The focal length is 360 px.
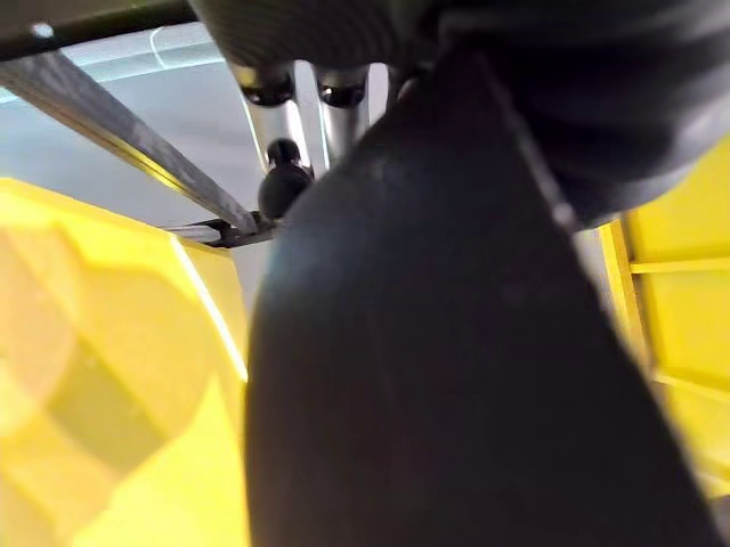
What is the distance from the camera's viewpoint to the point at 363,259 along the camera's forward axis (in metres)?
0.069

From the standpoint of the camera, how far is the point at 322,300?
0.071 m

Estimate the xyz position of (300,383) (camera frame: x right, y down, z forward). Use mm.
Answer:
(-14, 17, 67)

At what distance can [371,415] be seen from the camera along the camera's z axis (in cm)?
5.9

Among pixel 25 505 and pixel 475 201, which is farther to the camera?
pixel 25 505

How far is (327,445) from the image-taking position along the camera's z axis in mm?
62

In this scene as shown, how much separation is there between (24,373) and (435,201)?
163 millimetres

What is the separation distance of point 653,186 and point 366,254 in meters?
0.051

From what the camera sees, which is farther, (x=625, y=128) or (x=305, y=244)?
(x=305, y=244)

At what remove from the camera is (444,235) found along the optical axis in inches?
2.49

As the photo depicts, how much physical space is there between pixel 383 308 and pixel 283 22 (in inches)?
2.04

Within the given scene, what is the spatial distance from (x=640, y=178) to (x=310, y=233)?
6.3cm

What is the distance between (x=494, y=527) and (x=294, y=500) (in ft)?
0.105

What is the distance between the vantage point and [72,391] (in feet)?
0.525

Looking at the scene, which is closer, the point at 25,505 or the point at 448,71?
the point at 448,71

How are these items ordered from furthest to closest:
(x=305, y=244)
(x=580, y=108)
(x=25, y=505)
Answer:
(x=25, y=505)
(x=305, y=244)
(x=580, y=108)

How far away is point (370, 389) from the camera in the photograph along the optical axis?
6.1cm

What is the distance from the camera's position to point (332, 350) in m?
0.066

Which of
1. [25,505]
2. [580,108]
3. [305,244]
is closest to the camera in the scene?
[580,108]

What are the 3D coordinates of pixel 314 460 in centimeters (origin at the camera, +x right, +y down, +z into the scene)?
(-1.0, 2.9, 6.2)

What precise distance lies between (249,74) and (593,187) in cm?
8.9

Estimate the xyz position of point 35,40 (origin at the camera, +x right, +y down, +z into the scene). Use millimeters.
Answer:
(-104, -78, 108)

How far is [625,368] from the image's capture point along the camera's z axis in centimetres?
4.1
